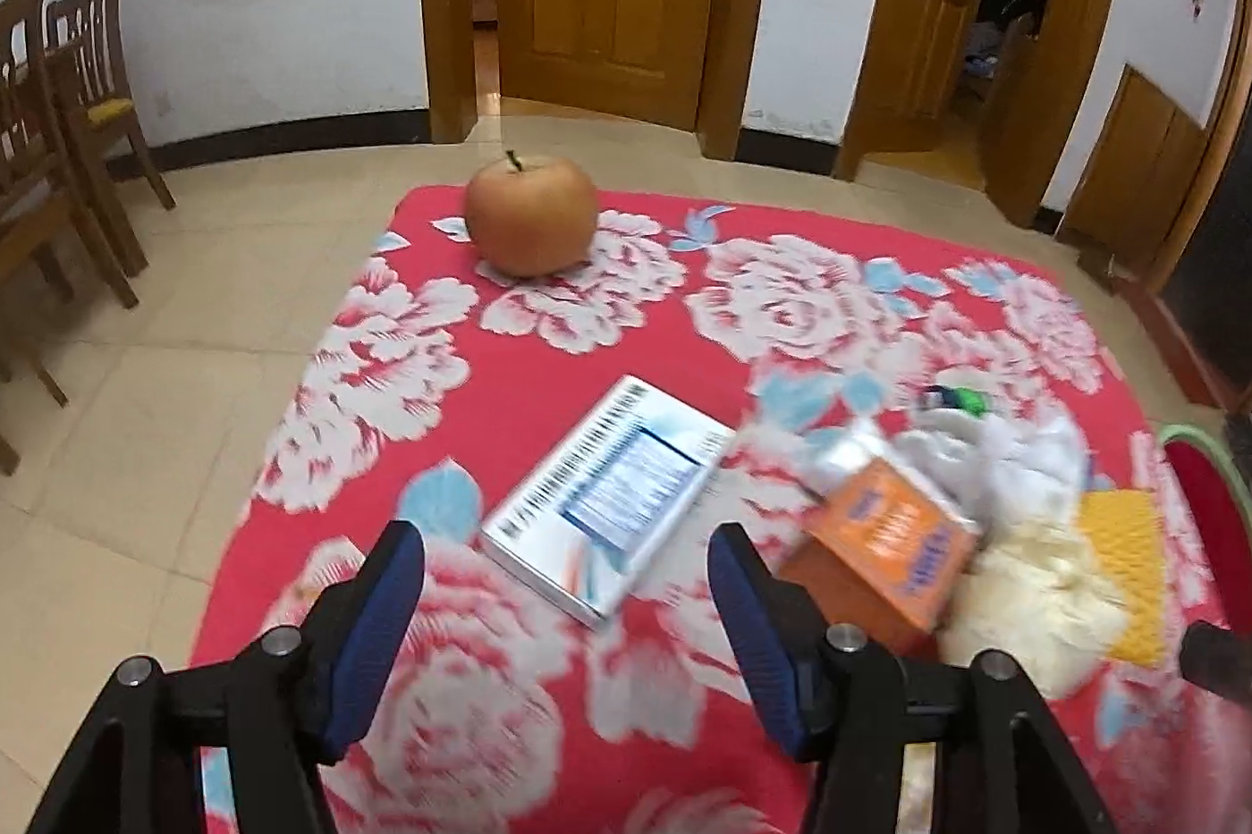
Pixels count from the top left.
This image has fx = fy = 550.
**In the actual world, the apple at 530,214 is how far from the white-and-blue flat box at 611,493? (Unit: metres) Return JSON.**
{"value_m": 0.143}

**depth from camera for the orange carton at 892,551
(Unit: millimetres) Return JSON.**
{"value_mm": 140}

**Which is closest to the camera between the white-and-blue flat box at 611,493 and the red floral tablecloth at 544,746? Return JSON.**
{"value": "red floral tablecloth"}

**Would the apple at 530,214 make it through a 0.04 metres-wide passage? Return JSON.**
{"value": false}

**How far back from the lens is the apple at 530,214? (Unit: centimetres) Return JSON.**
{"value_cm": 25.5}

